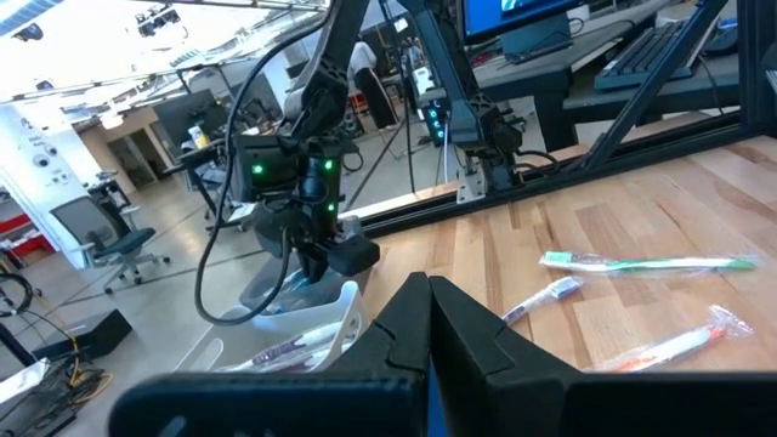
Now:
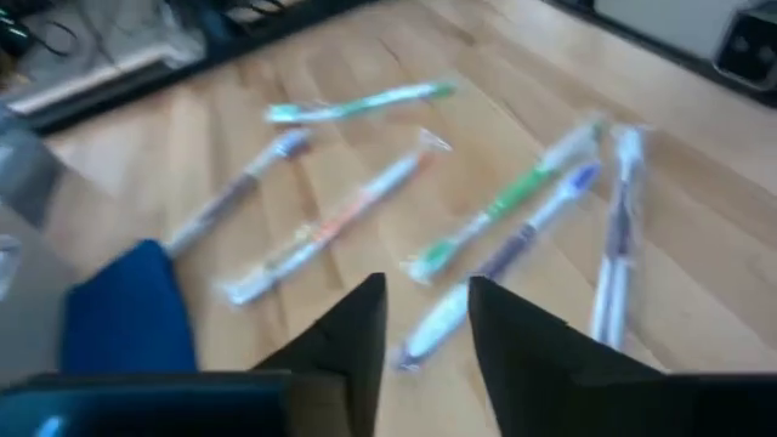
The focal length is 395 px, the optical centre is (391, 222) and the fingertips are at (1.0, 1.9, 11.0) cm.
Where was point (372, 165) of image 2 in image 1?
[650, 327]
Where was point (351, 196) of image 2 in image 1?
[628, 352]
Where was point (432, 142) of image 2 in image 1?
[727, 320]
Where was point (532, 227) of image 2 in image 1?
out of view
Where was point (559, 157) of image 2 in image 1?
out of view
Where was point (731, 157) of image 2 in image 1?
out of view
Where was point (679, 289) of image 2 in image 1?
out of view
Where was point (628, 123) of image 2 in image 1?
out of view
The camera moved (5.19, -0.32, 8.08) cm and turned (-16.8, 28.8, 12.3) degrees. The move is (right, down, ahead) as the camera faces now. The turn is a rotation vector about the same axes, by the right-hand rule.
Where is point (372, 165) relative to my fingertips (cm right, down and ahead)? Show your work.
Match in image 1: (650, 327)
Lens distortion: too large to triangulate
Depth by eye ≈ 33.0 cm
Right of the camera = (x - centre x) * depth / focal length = (372 - 391) * 33.0 / 395 = -1.6 cm
Down from the camera = (y - centre y) * depth / focal length = (165 - 222) * 33.0 / 395 = -4.8 cm
Offset = (right, down, depth) - fingertips = (-1.6, -4.8, 33.0) - (1.0, 1.9, 11.0) = (-2.6, -6.7, 22.0) cm
Would closing now pinch that exact spot? no
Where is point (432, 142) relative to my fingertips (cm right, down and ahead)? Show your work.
Match in image 1: (727, 320)
Lens distortion: small, but the shift is too small to rely on once the turn is undone
Depth by eye ≈ 33.2 cm
Right of the camera = (x - centre x) * depth / focal length = (432 - 391) * 33.2 / 395 = 3.4 cm
Down from the camera = (y - centre y) * depth / focal length = (142 - 222) * 33.2 / 395 = -6.7 cm
Offset = (right, down, depth) - fingertips = (3.4, -6.7, 33.2) - (1.0, 1.9, 11.0) = (2.4, -8.6, 22.2) cm
Would closing now pinch that exact spot? no
